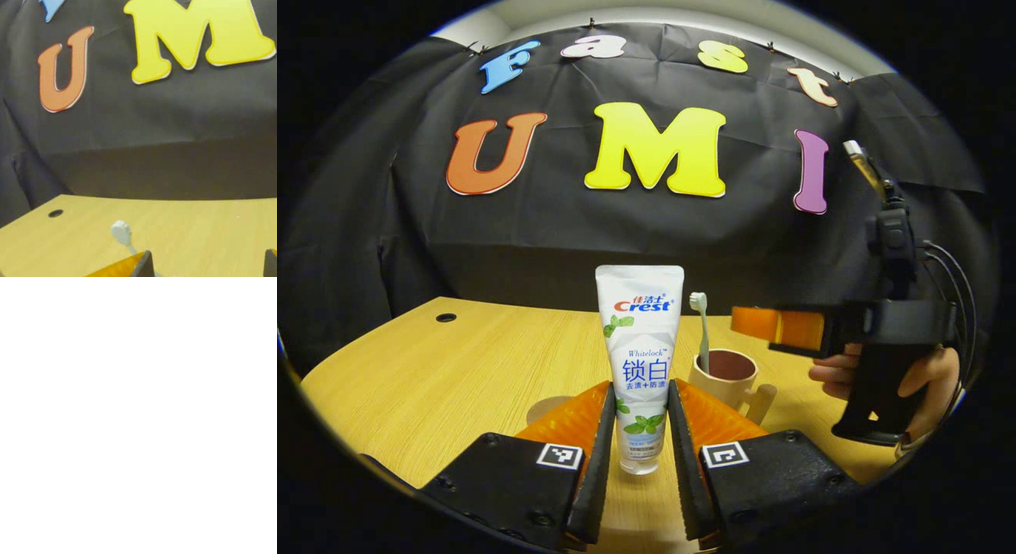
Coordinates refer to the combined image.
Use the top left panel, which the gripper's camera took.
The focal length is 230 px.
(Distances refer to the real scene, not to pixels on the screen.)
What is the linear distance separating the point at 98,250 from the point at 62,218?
0.254 meters

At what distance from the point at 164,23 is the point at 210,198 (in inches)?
20.45

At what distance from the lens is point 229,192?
48.8 cm

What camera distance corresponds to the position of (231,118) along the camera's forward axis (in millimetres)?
429

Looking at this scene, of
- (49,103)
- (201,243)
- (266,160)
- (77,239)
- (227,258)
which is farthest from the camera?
(49,103)

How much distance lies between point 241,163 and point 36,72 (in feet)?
2.877

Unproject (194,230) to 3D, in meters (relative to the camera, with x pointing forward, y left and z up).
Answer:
(0.407, -0.104, -0.212)

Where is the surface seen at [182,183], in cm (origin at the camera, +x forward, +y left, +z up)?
(54.6, -10.9, -13.0)

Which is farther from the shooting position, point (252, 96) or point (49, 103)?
point (49, 103)

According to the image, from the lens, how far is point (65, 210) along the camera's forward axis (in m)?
0.675

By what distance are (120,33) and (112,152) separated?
15.07 inches

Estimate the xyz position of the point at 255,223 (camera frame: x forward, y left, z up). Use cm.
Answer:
(36.2, -22.1, -19.1)

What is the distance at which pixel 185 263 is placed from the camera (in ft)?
1.020

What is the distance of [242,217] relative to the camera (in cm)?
40.1

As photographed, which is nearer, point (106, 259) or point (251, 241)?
point (251, 241)

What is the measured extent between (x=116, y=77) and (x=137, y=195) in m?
0.379

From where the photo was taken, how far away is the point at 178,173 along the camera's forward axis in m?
0.541

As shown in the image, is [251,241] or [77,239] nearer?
[251,241]

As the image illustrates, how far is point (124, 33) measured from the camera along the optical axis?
57.1 centimetres

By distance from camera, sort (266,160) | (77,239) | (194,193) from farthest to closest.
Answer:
(194,193)
(77,239)
(266,160)

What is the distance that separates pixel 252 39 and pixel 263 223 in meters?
0.432

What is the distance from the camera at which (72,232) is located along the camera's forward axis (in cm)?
51.3

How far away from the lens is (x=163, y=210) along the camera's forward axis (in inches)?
21.04
